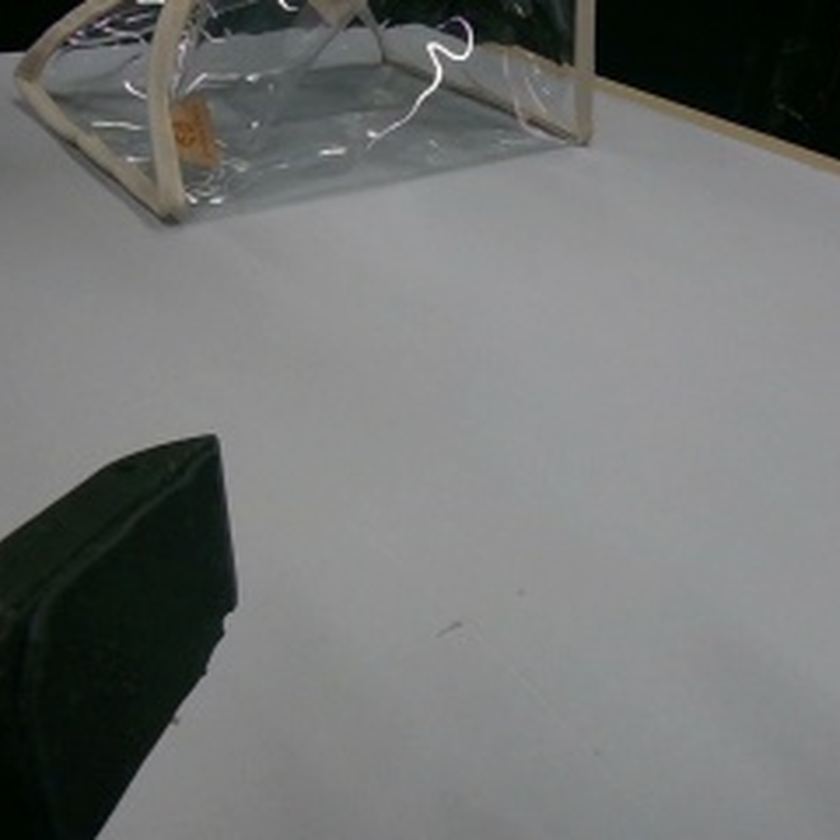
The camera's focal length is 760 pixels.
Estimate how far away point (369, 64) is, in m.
0.49
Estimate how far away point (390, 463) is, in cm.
21.6
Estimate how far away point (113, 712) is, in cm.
6.7
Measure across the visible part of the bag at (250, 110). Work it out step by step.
True span: about 30.1 cm
Edge pixels: (33, 110), (589, 110)
Span in pixels = 589 - 33 = 556 px
